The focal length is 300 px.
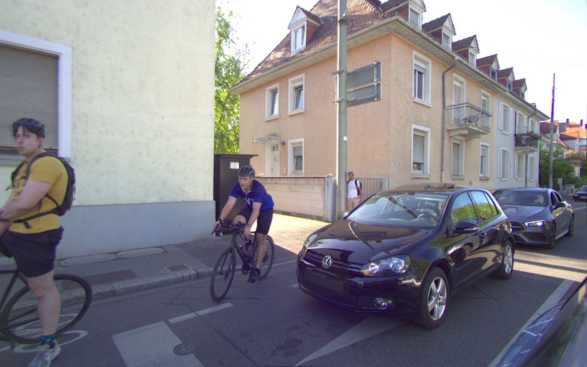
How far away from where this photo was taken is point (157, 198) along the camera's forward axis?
641cm

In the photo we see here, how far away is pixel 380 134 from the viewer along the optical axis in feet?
40.9

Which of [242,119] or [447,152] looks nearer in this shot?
[447,152]

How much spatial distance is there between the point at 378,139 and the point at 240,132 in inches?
436

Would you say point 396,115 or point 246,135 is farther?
point 246,135

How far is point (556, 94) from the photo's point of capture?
1210 inches

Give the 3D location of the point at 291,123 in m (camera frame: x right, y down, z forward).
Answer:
(0.13, -3.01, 16.70)

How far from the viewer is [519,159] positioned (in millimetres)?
23555

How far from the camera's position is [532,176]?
2637 cm

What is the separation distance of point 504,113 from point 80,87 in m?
24.7

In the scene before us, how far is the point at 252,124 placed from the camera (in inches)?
779

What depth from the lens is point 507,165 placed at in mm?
22421

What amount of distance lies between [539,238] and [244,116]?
17.0 m

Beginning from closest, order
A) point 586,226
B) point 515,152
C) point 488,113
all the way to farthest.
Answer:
point 586,226 → point 488,113 → point 515,152

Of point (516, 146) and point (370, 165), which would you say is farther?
point (516, 146)

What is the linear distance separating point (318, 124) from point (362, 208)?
10.9 meters

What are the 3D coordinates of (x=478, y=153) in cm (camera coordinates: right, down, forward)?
(1133, -152, 1819)

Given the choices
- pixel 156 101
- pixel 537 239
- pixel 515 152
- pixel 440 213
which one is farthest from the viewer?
pixel 515 152

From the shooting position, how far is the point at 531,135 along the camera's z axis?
23033 mm

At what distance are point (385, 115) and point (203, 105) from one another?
7.94 m

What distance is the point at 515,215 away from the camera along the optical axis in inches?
285

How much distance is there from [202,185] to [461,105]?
13.6 metres

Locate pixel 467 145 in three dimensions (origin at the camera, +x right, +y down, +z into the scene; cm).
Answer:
(997, -188, 1703)
